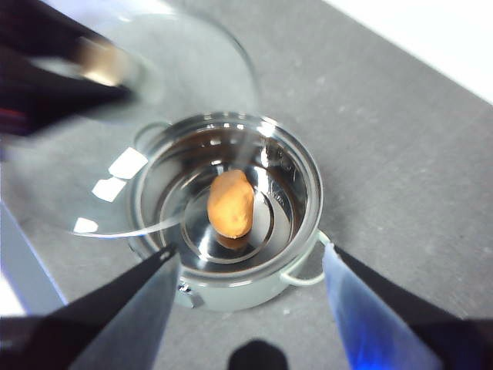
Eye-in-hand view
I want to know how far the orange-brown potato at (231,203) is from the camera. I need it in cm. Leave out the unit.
44.0
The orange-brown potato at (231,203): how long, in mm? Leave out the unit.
88
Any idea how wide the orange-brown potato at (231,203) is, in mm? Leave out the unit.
59
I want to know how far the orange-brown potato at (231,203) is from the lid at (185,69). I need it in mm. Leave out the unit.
386
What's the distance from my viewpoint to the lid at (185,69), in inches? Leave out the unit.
27.9
